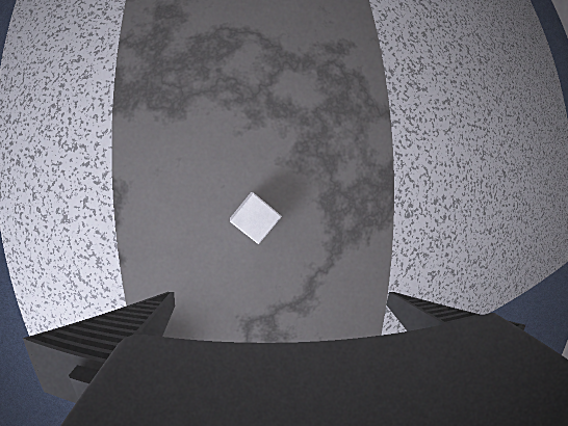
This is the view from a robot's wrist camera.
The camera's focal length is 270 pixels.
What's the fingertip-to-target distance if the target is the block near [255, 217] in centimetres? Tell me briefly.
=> approx 11.5 centimetres
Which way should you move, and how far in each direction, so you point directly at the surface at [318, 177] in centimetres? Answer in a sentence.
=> Shift 5.4 centimetres right and 6.2 centimetres up.
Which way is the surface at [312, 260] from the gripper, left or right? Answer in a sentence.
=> That's right.
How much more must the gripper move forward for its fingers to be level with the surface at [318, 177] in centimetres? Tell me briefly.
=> About 14.8 centimetres.
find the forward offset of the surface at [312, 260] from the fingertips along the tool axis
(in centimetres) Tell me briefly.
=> Roughly 14.5 centimetres ahead of the tips.
